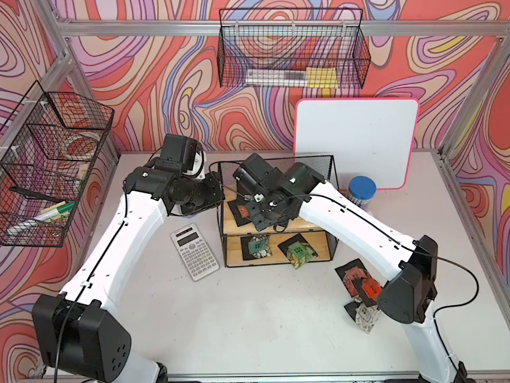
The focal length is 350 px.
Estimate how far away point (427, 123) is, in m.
1.181
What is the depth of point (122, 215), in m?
0.506
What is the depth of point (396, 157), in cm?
102.3
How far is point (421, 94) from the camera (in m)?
1.097
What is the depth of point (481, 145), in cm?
107.1
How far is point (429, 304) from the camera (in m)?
0.572
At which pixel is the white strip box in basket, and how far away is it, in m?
(255, 79), 0.836 m
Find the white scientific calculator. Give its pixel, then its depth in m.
(193, 249), 0.971 m
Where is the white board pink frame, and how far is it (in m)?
(376, 139), 0.998 m
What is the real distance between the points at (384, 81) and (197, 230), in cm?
71.9
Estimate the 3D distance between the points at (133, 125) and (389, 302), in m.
0.982
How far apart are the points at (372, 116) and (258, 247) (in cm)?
48.3
